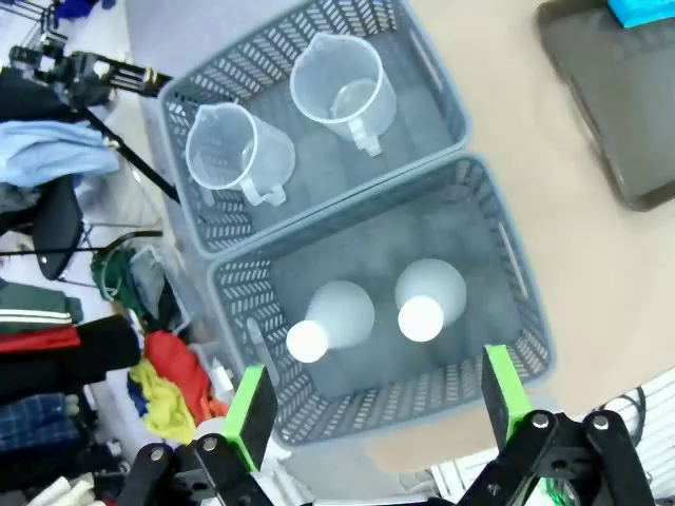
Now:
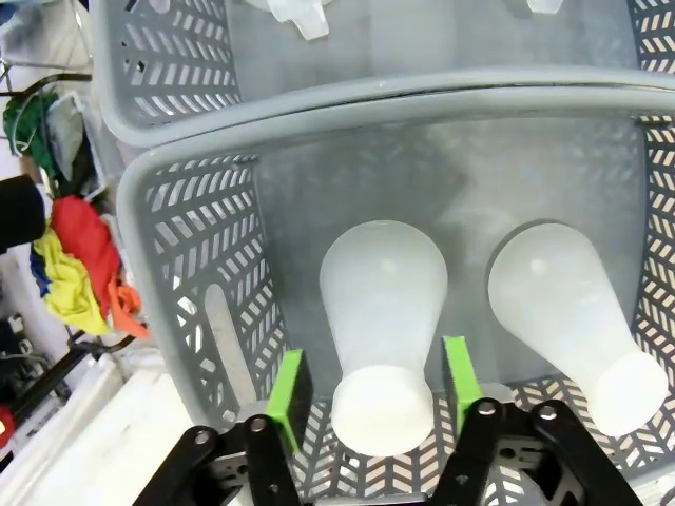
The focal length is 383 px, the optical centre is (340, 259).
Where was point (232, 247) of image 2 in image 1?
[261, 304]
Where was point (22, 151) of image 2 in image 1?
[113, 296]
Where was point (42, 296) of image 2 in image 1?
[141, 416]
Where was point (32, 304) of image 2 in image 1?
[128, 429]
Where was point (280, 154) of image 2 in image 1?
[280, 260]
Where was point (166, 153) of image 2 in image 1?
[223, 258]
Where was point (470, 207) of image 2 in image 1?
[376, 264]
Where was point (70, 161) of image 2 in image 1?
[156, 303]
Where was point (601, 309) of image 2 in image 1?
[421, 287]
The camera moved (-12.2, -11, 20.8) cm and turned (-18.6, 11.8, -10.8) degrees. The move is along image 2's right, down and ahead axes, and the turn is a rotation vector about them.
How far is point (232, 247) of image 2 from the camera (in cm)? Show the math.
In image 1: (261, 304)
Lens distortion: small
Without the rotation = (261, 304) rotated by (18.6, -11.8, 10.8) degrees = (175, 152)
Parallax in y = 152 - 247 = -95 px
Pixels from centre = 152 - 259 = -107 px
Depth = (focal length * move down - pixels from centre * move ahead) / parallax = (383 * (-11) - (-107) * 20.8) / (-95) = (-4213 - (-2225.6)) / (-95) = -1987.4 / (-95) = 20.9 cm
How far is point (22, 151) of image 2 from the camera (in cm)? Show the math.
In image 1: (113, 296)
Lens distortion: too large to triangulate
Estimated depth: about 100.5 cm
